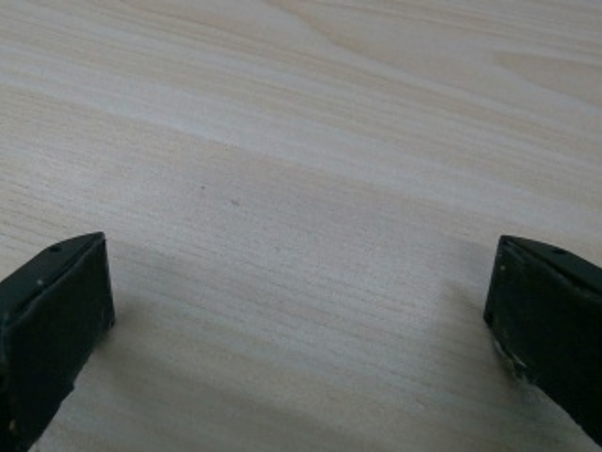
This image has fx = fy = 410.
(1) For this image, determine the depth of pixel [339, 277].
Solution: About 13 centimetres.
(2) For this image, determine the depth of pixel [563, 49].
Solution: About 18 centimetres.
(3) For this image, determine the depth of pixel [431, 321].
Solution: About 12 centimetres.
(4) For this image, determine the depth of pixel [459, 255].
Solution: About 13 centimetres.
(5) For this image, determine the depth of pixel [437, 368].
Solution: About 12 centimetres.
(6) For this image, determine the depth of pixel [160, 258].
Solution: About 12 centimetres.
